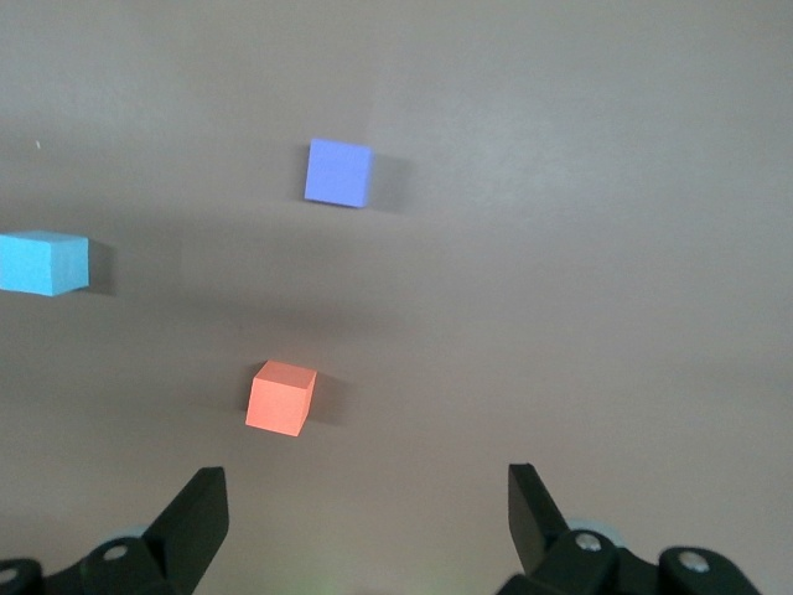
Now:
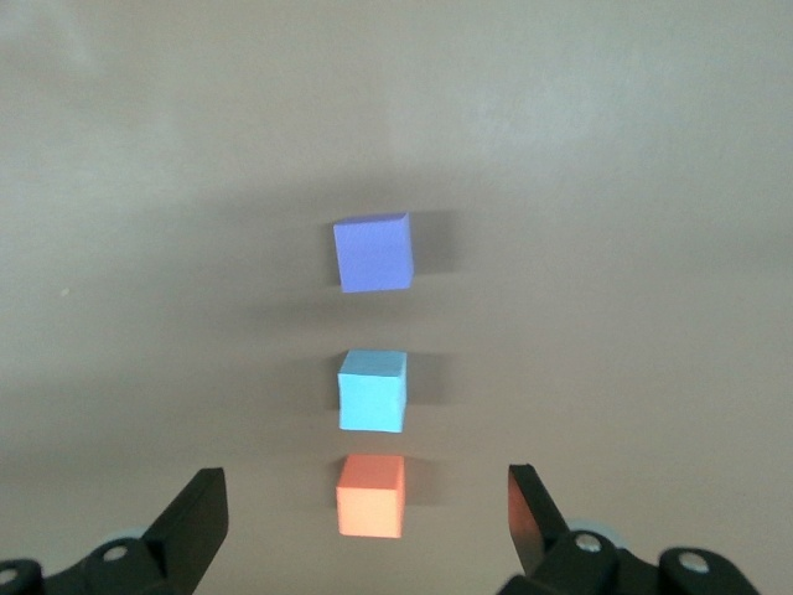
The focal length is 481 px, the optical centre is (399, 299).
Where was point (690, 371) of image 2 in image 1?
[568, 342]
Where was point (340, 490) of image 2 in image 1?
[256, 380]
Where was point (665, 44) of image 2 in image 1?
[598, 74]
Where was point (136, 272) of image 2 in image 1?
[117, 144]
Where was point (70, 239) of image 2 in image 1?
[59, 97]
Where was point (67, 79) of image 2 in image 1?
out of view
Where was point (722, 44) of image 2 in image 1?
[636, 87]
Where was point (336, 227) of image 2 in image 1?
[314, 141]
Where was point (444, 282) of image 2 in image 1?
[389, 219]
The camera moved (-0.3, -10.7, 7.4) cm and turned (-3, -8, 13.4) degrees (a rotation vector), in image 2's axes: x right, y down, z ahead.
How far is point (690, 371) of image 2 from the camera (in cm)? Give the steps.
Match in image 1: (568, 342)
Lens distortion: small
Without the rotation = (568, 342) rotated by (3, 8, -13.4) degrees = (650, 268)
Disparity in y = 268 − 371 = -103 px
Pixels from centre = 268 − 299 = -31 px
Depth = (focal length × move down − pixels from centre × move ahead) / disparity = (481 × (-10.7) − (-31) × 7.4) / (-103) = (-5146.7 − (-229.4)) / (-103) = -4917.3 / (-103) = 47.7 cm
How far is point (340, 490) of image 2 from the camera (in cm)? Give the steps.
Match in image 1: (256, 380)
Lens distortion: small
Without the rotation = (256, 380) rotated by (3, 8, -13.4) degrees = (346, 375)
Disparity in y = 375 − 490 = -115 px
Pixels from centre = 375 − 299 = 76 px
Depth = (focal length × move down − pixels from centre × move ahead) / disparity = (481 × (-10.7) − 76 × 7.4) / (-115) = (-5146.7 − 562.4) / (-115) = -5709.1 / (-115) = 49.6 cm
